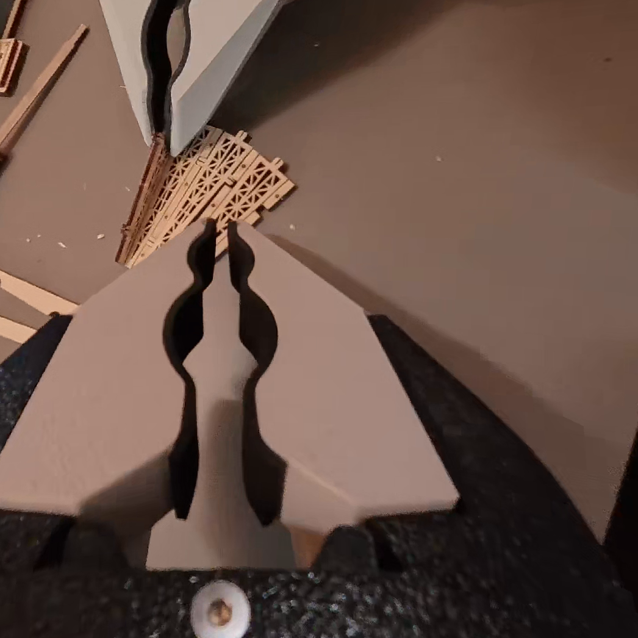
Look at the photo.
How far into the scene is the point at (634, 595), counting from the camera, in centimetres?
Approx. 16.8 centimetres.
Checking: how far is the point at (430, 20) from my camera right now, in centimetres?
Approx. 16.4 centimetres.
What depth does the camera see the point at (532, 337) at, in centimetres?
Approx. 14.7 centimetres.
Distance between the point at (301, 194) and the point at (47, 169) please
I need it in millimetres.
Approx. 107 millimetres.
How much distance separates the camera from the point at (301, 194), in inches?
Approx. 6.4 inches.
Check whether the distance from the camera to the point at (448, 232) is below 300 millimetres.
Yes.
